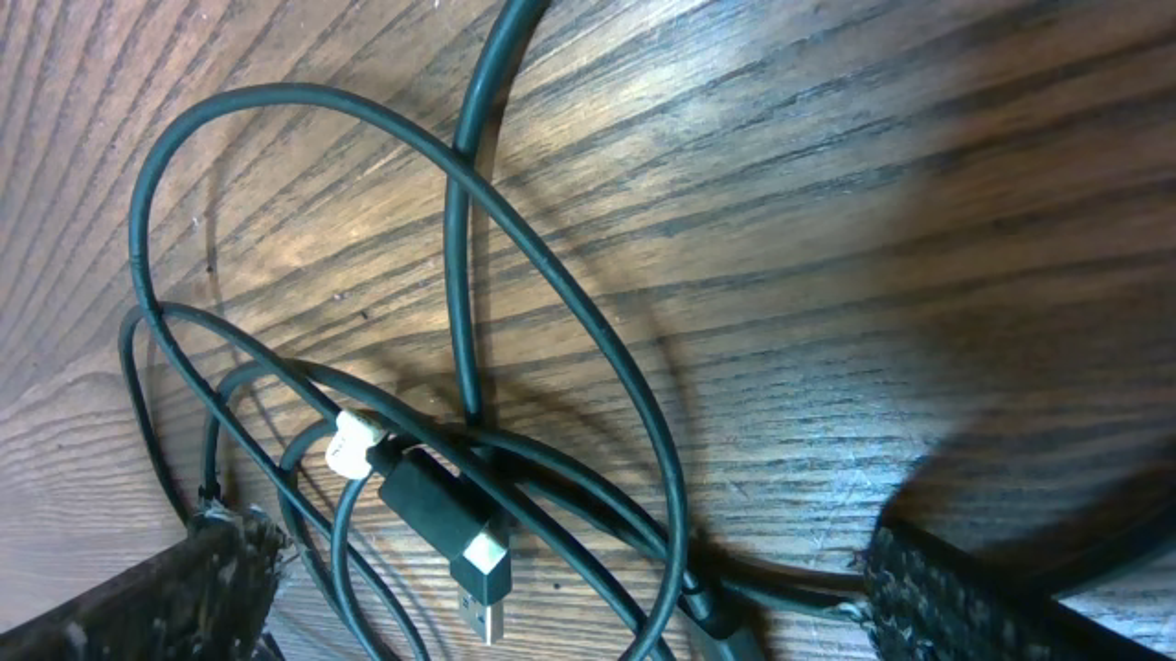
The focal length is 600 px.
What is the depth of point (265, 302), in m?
0.145
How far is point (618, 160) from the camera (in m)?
0.090
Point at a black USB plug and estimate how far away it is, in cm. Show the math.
Position in the image: (443, 505)
Edge pixels: (433, 545), (493, 503)
Span in pixels = √((493 − 433)² + (545 − 503)²) = 73 px
True span ≈ 1.4 cm
Depth = focal length × true span / span in pixels = 600 × 1.4 / 73 = 11.5 cm
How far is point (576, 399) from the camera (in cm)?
11.3
